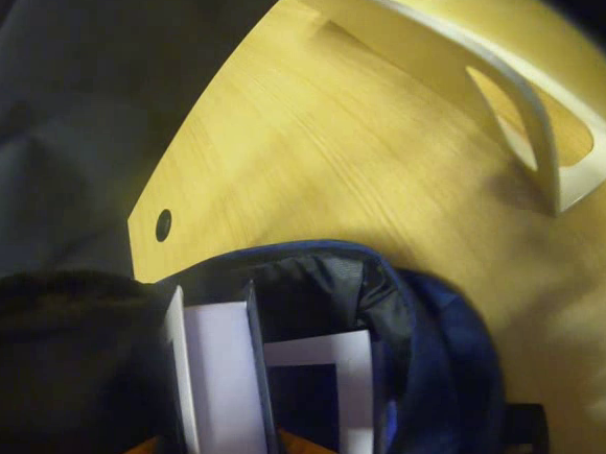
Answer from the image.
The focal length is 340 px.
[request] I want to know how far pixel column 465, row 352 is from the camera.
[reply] About 0.155 m.
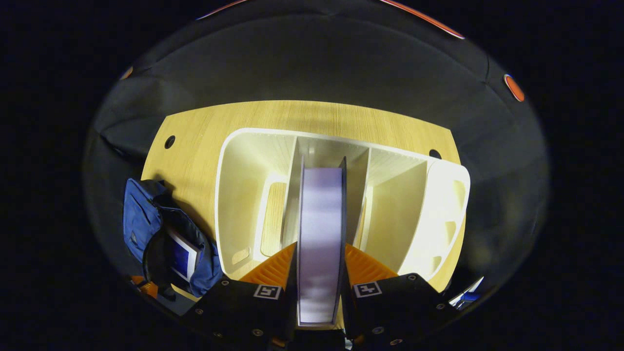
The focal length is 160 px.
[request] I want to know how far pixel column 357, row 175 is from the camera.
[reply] About 0.184 m.
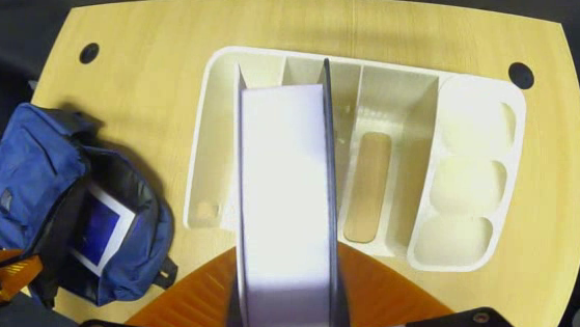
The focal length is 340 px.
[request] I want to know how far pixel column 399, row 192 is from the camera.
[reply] About 0.453 m.
